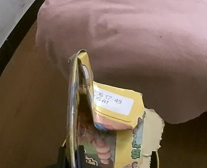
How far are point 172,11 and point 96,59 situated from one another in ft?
0.621

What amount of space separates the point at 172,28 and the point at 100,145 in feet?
0.844

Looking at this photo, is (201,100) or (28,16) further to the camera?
(28,16)

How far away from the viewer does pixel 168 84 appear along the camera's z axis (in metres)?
0.304

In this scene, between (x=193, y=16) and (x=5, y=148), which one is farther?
(x=5, y=148)

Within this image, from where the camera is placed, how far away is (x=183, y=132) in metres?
0.580

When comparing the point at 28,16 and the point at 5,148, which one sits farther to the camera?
the point at 28,16

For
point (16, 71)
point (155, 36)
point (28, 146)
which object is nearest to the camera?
point (155, 36)

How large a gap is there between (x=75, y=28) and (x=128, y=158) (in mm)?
287

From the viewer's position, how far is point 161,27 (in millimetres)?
300

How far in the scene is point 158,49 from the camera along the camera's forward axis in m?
0.285

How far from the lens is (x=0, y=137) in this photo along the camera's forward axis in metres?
0.692

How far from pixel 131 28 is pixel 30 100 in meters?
0.611

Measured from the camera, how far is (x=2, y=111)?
2.482 feet

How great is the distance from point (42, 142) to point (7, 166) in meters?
0.205

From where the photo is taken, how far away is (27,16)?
973 millimetres

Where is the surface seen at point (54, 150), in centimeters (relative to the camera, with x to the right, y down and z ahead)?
(-18.3, 25.7, 62.8)

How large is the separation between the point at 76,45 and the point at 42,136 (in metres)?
0.465

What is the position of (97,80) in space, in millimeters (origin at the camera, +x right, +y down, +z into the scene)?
(-13, -7, 366)

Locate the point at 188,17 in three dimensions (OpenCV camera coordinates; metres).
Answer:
(0.173, -0.136, 0.311)

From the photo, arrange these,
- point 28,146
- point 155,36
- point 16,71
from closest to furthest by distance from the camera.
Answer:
point 155,36
point 28,146
point 16,71

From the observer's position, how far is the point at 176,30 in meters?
0.290

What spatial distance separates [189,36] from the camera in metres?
0.278
